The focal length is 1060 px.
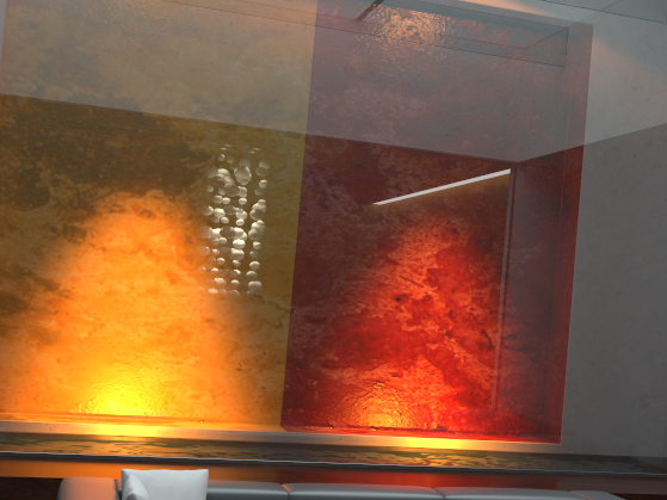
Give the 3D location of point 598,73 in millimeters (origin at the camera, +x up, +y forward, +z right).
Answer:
(1089, 6427, 1630)

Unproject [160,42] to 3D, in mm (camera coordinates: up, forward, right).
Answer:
(1116, 5831, -924)

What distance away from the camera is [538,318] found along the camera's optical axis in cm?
630

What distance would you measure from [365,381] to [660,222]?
2.13m

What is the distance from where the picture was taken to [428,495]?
16.4 feet

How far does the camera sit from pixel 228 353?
587cm

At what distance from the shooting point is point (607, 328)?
640 centimetres

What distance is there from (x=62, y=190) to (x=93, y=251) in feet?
1.16

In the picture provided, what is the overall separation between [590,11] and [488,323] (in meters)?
2.03

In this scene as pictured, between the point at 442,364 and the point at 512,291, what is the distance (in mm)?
615

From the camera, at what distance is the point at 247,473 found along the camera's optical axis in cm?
559

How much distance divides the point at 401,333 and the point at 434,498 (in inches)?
51.8

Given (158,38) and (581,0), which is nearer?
(158,38)

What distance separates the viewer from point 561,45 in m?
6.37

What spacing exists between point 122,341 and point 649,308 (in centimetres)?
318

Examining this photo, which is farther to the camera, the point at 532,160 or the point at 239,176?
the point at 532,160

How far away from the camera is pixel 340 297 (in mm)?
6021

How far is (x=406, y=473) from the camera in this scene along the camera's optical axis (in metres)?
5.95

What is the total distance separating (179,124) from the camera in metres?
5.84

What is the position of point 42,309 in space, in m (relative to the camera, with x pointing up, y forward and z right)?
(-0.31, 5.66, -1.51)
